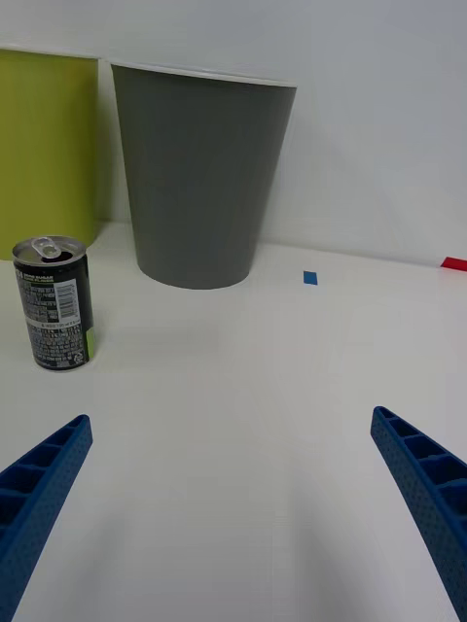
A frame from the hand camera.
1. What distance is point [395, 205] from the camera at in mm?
Roughly 575 mm from the viewpoint.
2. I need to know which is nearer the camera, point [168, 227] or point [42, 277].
Closer: point [42, 277]
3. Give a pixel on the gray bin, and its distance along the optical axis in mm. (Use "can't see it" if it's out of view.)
[200, 175], 385 mm
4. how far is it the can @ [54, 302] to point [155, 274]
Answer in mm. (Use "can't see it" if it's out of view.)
They're about 197 mm apart.
